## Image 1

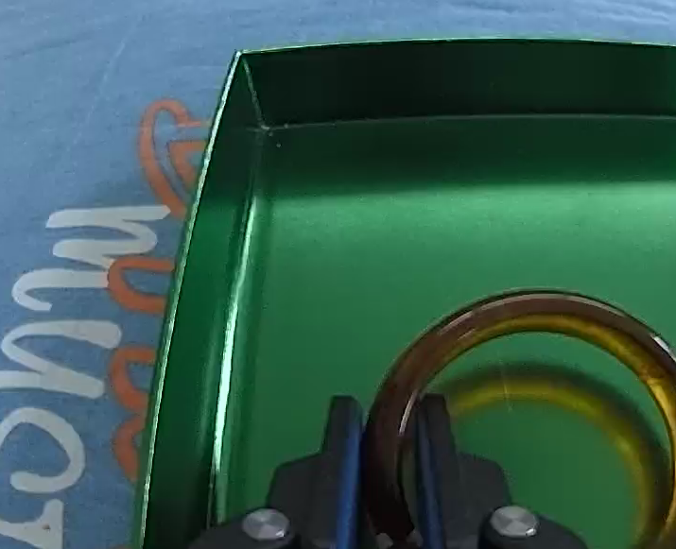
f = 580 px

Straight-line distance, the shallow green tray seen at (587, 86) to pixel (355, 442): 14.1 centimeters.
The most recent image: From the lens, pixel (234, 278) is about 15.6 centimeters away.
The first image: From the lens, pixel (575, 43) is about 16.3 centimeters away.
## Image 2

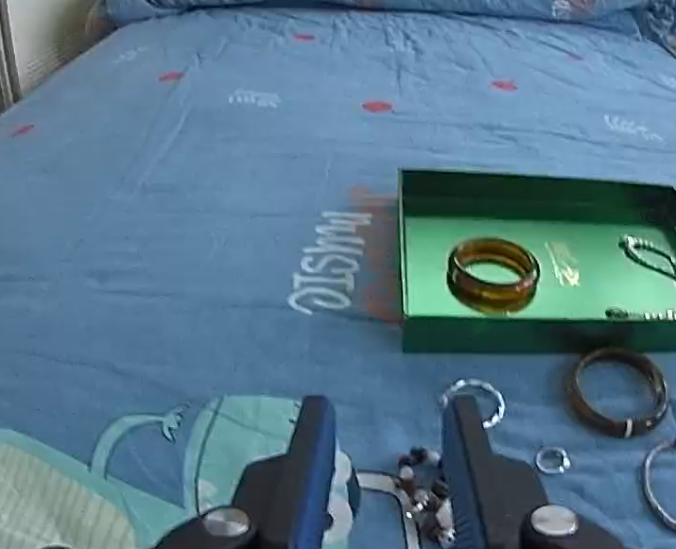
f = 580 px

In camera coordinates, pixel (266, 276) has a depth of 47.9 centimeters.
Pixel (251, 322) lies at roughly 43.7 centimeters from the camera.
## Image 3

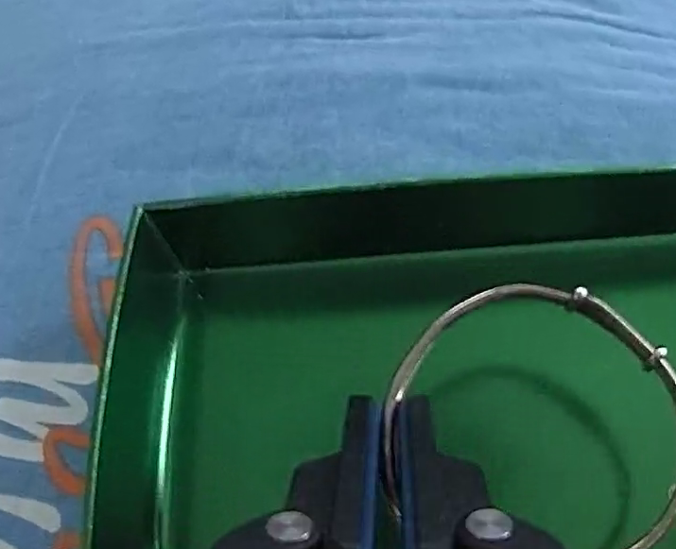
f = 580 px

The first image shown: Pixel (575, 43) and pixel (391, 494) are 14.4 centimeters apart.
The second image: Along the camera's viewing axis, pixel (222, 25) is 124.0 centimeters out.
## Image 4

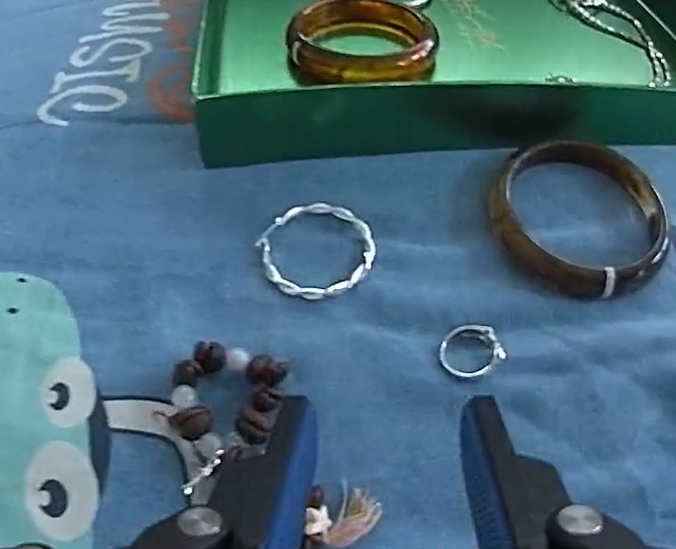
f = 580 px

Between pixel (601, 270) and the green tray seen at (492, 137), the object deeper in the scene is the green tray seen at (492, 137).
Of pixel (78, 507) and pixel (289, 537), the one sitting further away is pixel (78, 507).
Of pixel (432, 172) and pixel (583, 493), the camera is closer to pixel (583, 493).
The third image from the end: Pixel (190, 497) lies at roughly 32.4 centimeters from the camera.
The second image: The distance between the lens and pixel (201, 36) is 115.6 centimeters.
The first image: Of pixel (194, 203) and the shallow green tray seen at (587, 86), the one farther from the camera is the shallow green tray seen at (587, 86).
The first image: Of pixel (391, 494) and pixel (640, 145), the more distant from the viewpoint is pixel (640, 145).
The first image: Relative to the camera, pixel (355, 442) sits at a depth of 10.8 centimeters.
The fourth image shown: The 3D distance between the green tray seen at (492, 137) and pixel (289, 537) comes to 19.4 centimeters.
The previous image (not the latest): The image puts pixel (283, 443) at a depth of 14.5 centimeters.
